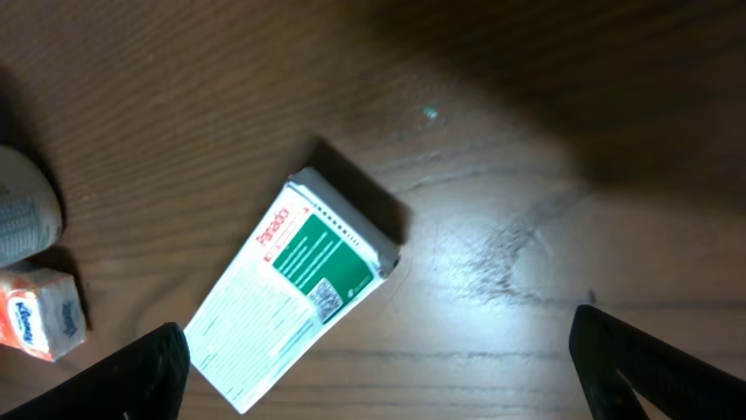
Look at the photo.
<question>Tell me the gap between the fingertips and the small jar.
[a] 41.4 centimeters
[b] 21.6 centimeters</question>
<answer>b</answer>
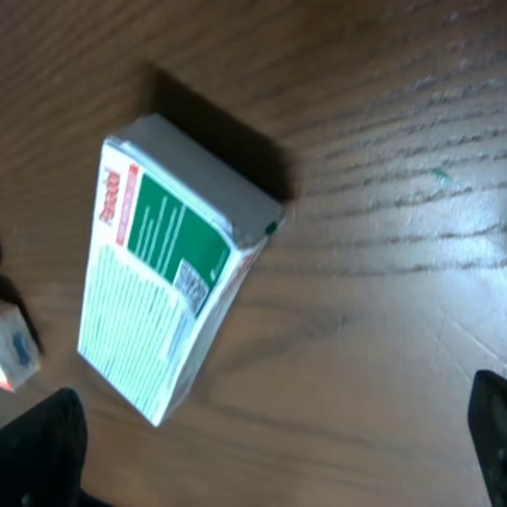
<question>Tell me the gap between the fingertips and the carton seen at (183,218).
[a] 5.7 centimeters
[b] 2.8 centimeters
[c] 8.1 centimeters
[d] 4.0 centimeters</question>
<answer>a</answer>
